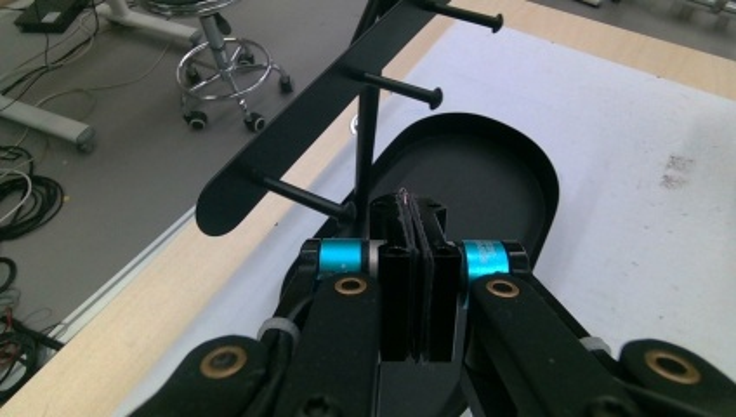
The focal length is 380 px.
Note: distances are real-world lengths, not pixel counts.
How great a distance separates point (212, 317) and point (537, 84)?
416 mm

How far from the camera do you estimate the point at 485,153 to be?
375 mm

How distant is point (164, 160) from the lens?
1.21 meters

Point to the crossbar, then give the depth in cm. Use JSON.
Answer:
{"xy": [287, 138], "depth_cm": 14.1}

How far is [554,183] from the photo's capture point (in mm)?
331

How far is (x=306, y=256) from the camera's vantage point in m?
0.09

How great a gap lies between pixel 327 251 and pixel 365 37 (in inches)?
4.34

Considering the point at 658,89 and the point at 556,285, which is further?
the point at 658,89

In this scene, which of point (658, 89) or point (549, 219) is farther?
point (658, 89)

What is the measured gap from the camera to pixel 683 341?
0.28 m

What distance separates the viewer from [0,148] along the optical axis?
48.26 inches

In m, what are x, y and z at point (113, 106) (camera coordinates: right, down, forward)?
(-0.912, -0.365, 1.339)

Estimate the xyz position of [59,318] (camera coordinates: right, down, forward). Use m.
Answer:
(-0.776, 0.277, 0.940)

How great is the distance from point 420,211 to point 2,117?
1.77 m

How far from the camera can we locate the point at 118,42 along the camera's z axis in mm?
1542

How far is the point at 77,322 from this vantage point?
0.92m

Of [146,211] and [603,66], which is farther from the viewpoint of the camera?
[146,211]

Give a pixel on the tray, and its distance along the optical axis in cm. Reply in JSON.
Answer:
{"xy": [485, 174], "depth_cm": 36.1}

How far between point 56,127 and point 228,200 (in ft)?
4.73
